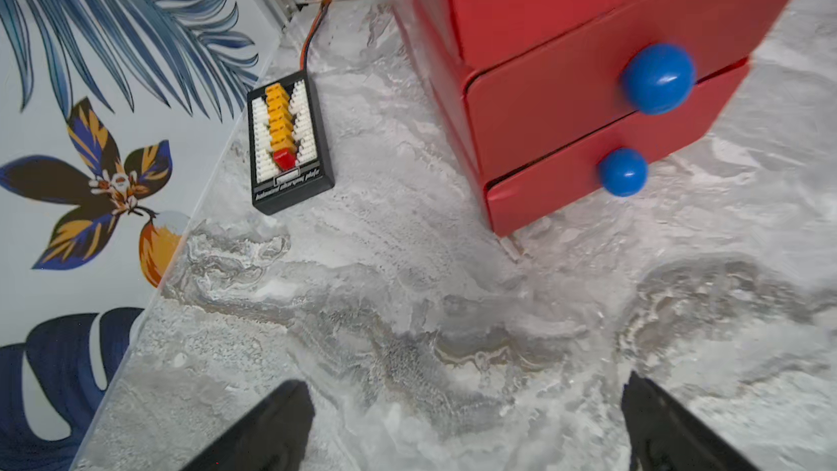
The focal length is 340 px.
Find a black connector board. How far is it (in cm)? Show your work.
Location: (289, 140)
Endpoints: (250, 149), (325, 134)
Apparent size = √((325 - 250)² + (149 - 134)²) = 76 px
Actual size ≈ 7.3 cm
Depth = focal length · actual size / apparent size = 340 · 7.3 / 76 = 32.7 cm
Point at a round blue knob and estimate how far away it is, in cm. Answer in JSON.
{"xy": [658, 78], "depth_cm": 15.7}
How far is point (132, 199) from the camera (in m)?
0.319
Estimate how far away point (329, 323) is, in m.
0.255
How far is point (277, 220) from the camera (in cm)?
30.4
